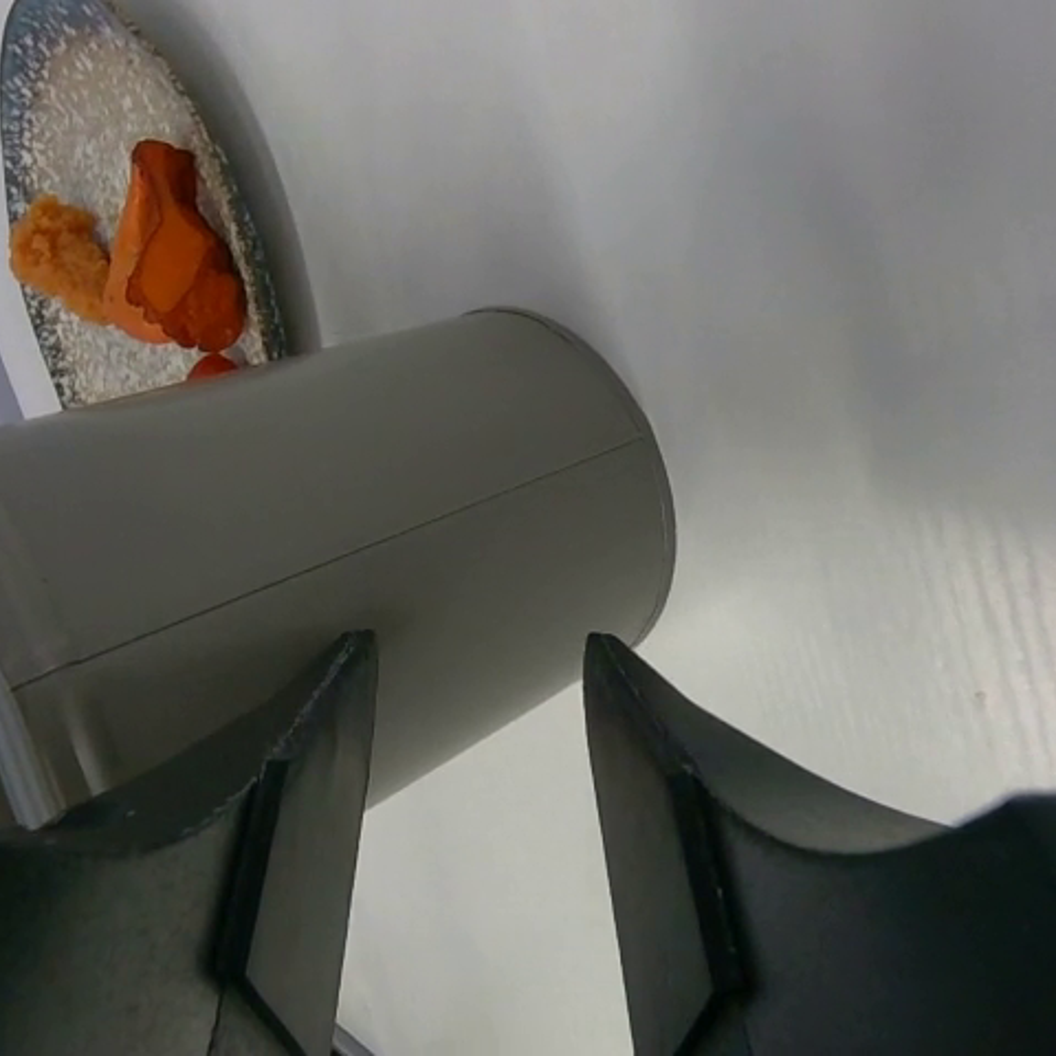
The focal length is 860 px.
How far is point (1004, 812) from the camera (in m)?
0.04
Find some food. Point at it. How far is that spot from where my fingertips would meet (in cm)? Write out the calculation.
Where the fingertips would meet: at (478, 650), depth: about 14.9 cm
Food: at (56, 254), depth: about 38.6 cm
Forward = object depth - fingertip depth = 38.6 - 14.9 = 23.7 cm
Right of the fingertips: about -19.4 cm
Down from the fingertips: about -14.8 cm
Distance = sqrt(forward^2 + right^2 + down^2) = sqrt(23.7^2 + (-19.4)^2 + (-14.8)^2) = 34.0 cm
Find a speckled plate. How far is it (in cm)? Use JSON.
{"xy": [91, 89], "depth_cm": 35.4}
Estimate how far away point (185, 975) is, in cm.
6.1
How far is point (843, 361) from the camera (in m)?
0.16
